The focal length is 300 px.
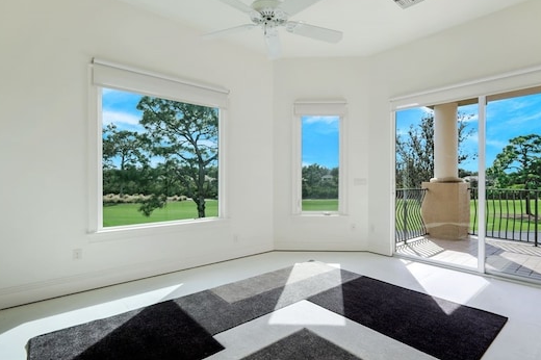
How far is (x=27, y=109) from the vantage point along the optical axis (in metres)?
2.96

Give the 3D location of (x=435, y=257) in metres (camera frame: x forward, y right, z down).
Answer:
(3.94, 2.31, 1.08)

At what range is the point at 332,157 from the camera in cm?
484

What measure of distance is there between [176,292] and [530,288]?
374cm

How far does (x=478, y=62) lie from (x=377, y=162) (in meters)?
1.81

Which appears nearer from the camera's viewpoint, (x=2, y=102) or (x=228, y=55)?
(x=2, y=102)

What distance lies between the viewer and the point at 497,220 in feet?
11.3

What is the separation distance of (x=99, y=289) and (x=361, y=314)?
2.69 metres

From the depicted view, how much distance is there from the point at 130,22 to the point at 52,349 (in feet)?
10.7

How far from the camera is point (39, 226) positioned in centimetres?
301

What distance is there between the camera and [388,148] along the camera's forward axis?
14.4 feet

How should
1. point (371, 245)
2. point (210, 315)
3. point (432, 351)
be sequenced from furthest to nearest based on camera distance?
1. point (371, 245)
2. point (210, 315)
3. point (432, 351)

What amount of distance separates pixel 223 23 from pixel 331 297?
137 inches

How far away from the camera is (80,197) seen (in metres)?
3.24

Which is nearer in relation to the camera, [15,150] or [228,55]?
[15,150]

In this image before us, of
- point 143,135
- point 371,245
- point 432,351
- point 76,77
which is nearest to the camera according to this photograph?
point 432,351

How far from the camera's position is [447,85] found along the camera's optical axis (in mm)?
3677

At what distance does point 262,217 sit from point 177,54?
2595mm

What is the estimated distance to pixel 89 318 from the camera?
8.48 ft

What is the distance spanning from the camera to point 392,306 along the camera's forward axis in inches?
103

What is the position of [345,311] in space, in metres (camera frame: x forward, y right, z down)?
(2.54, 0.67, 1.16)

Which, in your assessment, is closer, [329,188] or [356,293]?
[356,293]

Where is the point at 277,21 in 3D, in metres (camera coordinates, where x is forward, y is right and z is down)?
(2.40, 0.06, -1.28)
